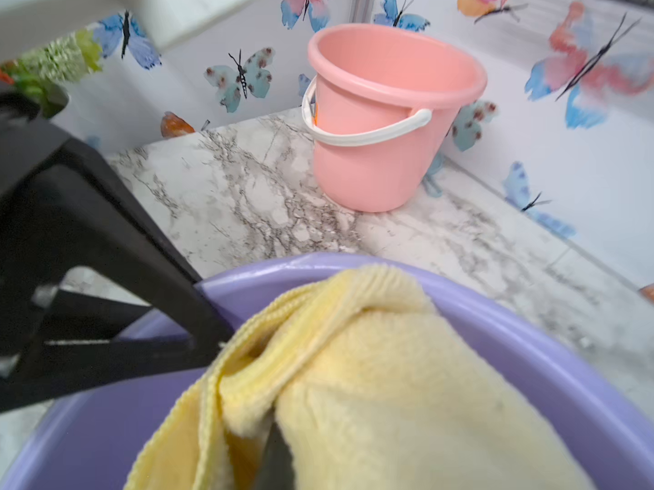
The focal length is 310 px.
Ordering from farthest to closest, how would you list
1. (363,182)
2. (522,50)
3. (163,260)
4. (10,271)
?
(522,50), (363,182), (163,260), (10,271)

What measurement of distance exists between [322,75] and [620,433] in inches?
13.53

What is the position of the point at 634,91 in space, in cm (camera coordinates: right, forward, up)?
(38.1, 41.5, 17.9)

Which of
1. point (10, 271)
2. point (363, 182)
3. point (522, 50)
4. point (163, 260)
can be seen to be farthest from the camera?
point (522, 50)

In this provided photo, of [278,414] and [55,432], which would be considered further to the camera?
[55,432]

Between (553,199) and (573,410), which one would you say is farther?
(553,199)

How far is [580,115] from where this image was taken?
0.460 m

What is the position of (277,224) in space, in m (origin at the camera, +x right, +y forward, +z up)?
(-0.070, 0.414, 0.027)

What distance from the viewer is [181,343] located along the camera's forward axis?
0.342ft

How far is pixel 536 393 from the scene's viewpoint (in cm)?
10.7

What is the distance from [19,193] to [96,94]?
549 millimetres

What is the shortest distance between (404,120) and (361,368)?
0.921 ft

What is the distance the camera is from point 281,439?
67 millimetres

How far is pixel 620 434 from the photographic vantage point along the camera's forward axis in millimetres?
90

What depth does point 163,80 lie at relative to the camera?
19.93 inches

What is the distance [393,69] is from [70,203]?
47.8 centimetres

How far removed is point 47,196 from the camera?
58 mm

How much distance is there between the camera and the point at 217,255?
366mm

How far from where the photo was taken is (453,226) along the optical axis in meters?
0.471

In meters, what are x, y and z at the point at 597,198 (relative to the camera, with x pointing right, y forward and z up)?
(0.384, 0.473, 0.063)

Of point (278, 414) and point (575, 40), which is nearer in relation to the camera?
point (278, 414)

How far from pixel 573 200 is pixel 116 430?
60.4 centimetres

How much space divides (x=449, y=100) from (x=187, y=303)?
0.310 m
